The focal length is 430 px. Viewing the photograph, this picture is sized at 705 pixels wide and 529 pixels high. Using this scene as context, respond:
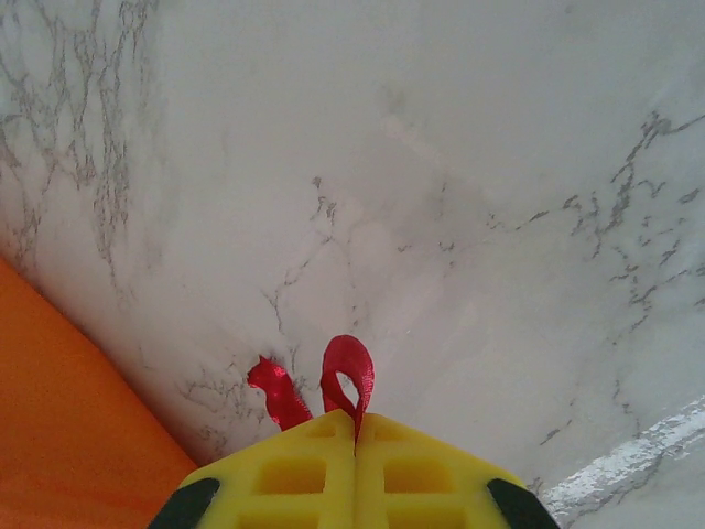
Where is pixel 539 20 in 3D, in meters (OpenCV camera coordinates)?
(0.044, -0.058, 0.101)

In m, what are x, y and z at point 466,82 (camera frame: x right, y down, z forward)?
(0.030, -0.048, 0.112)

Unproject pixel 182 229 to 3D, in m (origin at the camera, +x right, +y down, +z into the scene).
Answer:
(-0.072, -0.016, 0.183)

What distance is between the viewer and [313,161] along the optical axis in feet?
0.465

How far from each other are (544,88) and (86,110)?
7.19 inches

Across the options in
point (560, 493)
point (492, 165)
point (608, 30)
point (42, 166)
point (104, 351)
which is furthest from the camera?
point (104, 351)

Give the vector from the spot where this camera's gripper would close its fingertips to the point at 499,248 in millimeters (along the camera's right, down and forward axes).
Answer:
(41, -42, 30)

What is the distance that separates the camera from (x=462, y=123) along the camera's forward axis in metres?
0.117

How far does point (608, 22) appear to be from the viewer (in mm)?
95

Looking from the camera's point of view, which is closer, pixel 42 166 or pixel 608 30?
pixel 608 30

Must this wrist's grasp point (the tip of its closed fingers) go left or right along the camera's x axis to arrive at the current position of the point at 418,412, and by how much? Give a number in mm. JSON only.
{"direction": "right", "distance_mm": 23}

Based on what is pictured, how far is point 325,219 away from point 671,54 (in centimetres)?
10.0

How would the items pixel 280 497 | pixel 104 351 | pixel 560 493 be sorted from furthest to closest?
pixel 104 351 → pixel 560 493 → pixel 280 497

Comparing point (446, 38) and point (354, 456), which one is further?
point (446, 38)

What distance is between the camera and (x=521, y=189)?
115mm

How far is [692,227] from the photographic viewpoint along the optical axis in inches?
3.95

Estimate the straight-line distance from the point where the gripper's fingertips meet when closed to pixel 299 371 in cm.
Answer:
8.8

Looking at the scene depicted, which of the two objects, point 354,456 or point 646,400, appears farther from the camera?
point 646,400

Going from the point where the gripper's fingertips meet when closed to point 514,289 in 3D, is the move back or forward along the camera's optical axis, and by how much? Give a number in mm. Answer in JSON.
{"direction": "forward", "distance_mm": 32}

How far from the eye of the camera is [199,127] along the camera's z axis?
15.9cm

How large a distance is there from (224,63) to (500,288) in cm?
11.6

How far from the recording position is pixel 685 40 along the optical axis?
0.090 metres

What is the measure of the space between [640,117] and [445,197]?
50 mm

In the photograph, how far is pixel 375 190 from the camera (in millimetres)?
135

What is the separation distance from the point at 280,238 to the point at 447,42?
0.085 metres

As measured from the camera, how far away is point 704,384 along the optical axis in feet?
0.362

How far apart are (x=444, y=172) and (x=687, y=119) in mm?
56
